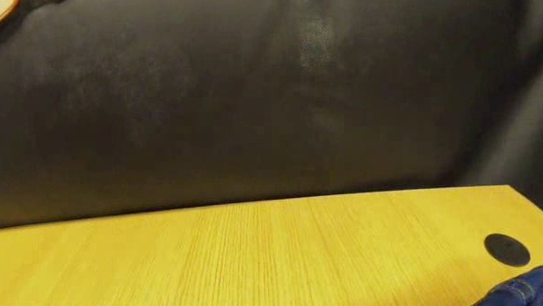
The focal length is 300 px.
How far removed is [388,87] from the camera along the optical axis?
31.6 centimetres

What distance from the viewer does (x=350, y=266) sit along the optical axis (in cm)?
20.7

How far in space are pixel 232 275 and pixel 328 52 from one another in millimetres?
267

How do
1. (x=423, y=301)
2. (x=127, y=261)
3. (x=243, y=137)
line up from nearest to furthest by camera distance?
(x=423, y=301) < (x=127, y=261) < (x=243, y=137)

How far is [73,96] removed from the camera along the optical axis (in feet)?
0.88

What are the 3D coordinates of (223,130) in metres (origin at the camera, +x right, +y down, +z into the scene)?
(-0.050, -0.029, 0.309)

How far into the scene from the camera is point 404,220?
26.8cm

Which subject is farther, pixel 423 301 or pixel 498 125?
pixel 498 125

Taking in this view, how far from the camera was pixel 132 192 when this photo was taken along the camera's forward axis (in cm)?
31.3

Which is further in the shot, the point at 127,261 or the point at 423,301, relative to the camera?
the point at 127,261

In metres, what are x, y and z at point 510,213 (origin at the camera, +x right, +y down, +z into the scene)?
(0.296, 0.058, 0.263)

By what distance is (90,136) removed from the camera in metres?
0.29

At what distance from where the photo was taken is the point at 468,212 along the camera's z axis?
0.27 meters

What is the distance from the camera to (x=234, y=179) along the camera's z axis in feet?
1.08

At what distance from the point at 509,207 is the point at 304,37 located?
0.34 m

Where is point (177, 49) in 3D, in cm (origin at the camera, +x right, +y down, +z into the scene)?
(-9.3, -12.7, 27.3)

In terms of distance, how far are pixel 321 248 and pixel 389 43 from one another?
27.0 centimetres

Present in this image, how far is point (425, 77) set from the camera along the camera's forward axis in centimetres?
31.7

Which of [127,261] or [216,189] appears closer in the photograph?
[127,261]

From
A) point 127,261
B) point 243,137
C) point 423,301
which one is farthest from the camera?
point 243,137

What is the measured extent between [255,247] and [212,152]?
0.429 feet

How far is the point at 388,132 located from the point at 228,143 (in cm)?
18.8

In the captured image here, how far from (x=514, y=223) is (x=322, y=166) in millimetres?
248
